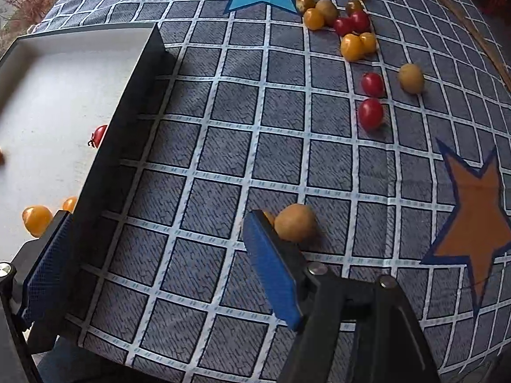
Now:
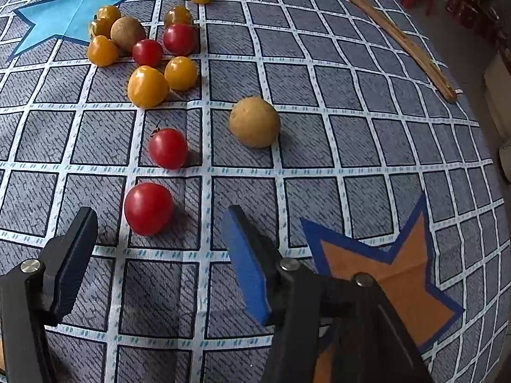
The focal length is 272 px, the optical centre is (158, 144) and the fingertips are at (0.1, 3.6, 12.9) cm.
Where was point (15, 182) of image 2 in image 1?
[271, 95]
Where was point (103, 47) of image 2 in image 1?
[315, 17]
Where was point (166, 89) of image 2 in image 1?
[361, 51]
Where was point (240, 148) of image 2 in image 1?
[403, 92]
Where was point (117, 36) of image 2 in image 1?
[324, 12]
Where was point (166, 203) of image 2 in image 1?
[380, 114]
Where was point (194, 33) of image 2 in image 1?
[367, 19]
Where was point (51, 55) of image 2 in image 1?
[266, 15]
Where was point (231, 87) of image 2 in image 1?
[392, 57]
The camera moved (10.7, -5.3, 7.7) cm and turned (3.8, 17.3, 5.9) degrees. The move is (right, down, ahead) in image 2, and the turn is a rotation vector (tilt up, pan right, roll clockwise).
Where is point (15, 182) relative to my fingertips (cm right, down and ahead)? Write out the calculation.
Same point in image 1: (271, 95)
Lens distortion: too large to triangulate
Depth by eye ≈ 14.4 cm
Right of the camera ≈ -8.5 cm
Down from the camera ≈ 2.3 cm
Offset = (right, down, depth) - fingertips = (-8.5, 2.3, 14.4) - (0.1, 3.6, 12.9) = (-8.6, -1.3, 1.5) cm
Between the fingers? no
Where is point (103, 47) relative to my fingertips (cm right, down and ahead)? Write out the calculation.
Same point in image 1: (315, 17)
Lens distortion: too large to triangulate
Depth by eye ≈ 17.4 cm
Right of the camera ≈ -3.7 cm
Down from the camera ≈ -6.6 cm
Offset = (right, down, depth) - fingertips = (-3.7, -6.6, 17.4) - (0.1, 3.6, 12.9) = (-3.8, -10.2, 4.5) cm
Between the fingers? no
